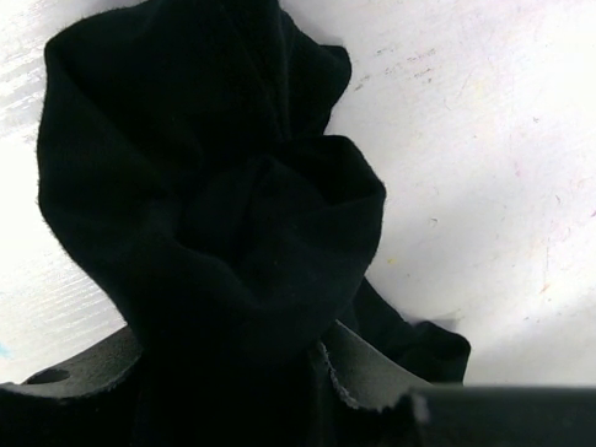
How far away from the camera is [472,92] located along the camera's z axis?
0.161 meters

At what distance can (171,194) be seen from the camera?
120 mm

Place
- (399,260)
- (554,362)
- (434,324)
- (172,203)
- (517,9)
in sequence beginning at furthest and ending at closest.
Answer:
(554,362) > (434,324) > (399,260) > (517,9) > (172,203)

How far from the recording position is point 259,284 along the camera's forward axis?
110mm

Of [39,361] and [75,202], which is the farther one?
[39,361]

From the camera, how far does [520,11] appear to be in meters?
0.150

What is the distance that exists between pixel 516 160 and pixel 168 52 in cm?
13.4

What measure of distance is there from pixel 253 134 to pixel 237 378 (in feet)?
0.202

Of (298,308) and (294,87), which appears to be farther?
(294,87)

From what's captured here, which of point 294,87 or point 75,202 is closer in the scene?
point 75,202

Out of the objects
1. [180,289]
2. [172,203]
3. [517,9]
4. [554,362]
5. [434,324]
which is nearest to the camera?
[180,289]

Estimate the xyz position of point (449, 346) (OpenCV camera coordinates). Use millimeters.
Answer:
(66, 54, 215)

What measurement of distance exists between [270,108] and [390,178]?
62mm

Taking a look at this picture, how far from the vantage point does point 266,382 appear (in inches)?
3.95

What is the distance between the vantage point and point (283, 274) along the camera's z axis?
0.371ft

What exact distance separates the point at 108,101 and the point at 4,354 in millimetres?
102

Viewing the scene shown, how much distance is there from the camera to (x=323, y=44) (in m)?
0.135

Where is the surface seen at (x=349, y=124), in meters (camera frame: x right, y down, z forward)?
(0.016, -0.031, 0.152)

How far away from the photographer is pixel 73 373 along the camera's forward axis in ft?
0.238

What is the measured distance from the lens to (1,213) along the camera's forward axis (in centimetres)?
13.0

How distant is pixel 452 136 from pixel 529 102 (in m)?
0.029

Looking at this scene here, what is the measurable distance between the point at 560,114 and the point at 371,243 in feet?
0.328

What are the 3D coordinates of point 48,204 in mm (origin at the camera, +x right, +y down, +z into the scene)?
(-59, -5, 110)
